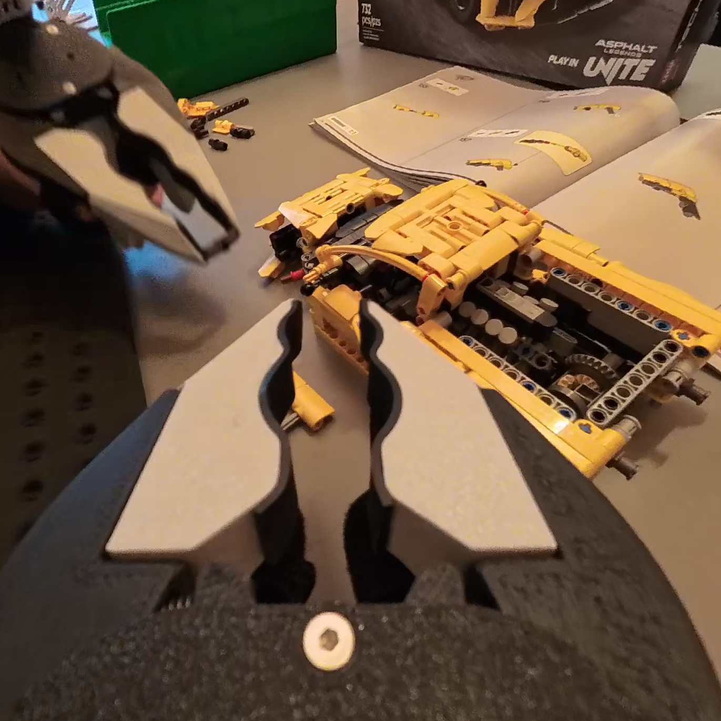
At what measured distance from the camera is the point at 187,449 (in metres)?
0.079

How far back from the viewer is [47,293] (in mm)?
268

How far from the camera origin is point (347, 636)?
52 mm

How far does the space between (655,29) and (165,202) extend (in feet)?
1.416

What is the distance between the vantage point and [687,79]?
413mm

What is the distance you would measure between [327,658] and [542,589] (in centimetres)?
3.0

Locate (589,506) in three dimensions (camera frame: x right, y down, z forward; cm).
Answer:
(3.7, 2.4, 7.2)

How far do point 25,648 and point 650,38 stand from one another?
0.515m

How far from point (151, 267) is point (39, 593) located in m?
0.299

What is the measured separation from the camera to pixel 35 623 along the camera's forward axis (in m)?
0.053

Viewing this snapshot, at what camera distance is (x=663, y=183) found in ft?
0.893

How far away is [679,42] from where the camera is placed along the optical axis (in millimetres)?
361

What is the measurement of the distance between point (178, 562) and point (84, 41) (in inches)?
11.82

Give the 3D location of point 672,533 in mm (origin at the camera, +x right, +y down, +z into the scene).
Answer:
(122, 67, 176)

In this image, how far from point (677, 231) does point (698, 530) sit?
0.560 ft

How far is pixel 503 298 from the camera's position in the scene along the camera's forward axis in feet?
0.652

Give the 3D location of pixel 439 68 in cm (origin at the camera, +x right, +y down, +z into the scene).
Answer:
(9.1, -34.6, 49.6)

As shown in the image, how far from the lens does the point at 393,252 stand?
0.637ft
